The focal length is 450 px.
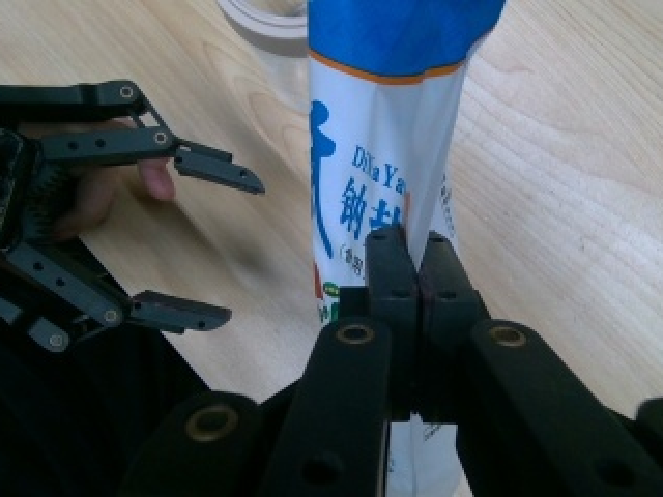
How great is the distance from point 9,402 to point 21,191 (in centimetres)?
18.3

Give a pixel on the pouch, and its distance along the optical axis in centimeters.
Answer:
[384, 133], 10.2 centimeters

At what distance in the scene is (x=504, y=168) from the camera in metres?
0.255

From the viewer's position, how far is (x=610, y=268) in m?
0.243

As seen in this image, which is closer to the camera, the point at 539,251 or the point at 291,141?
the point at 539,251

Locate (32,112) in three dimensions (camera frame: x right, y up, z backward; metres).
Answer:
(-0.118, 0.054, -0.187)

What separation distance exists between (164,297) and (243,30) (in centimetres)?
11.9

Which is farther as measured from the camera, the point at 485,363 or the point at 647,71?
the point at 647,71

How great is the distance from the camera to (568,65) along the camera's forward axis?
254mm

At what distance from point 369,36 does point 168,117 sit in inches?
9.02

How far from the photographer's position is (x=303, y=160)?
0.894ft

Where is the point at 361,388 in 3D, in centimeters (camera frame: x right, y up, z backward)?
(0.4, -1.9, -6.1)

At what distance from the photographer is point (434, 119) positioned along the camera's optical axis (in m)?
0.096

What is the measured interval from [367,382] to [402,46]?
6.5cm

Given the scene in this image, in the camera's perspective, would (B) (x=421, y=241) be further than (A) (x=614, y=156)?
No

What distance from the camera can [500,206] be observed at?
254 mm

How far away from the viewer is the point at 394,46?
0.088 meters

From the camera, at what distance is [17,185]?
0.597 ft
